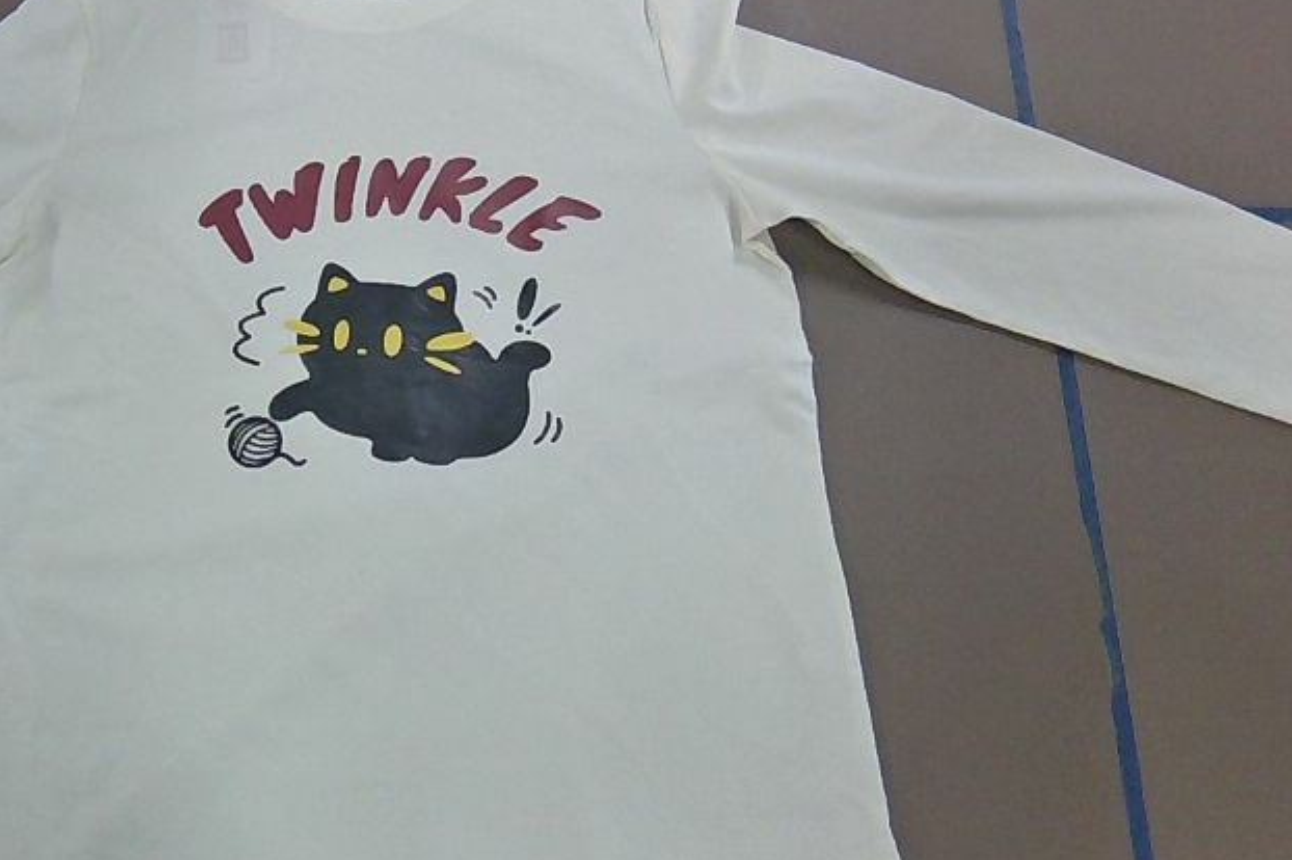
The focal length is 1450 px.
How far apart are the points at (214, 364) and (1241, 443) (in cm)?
60.6
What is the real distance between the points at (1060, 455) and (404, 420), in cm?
38.5
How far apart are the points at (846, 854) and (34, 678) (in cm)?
44.5
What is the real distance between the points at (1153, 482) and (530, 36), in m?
0.465
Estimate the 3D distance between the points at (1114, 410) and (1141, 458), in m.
0.031
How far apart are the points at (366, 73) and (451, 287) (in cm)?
15.9
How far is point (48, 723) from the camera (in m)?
0.785
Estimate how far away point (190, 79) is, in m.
0.930
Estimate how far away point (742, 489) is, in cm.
83.6
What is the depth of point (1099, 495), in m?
0.839
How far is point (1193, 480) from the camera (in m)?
0.848
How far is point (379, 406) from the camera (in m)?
0.855
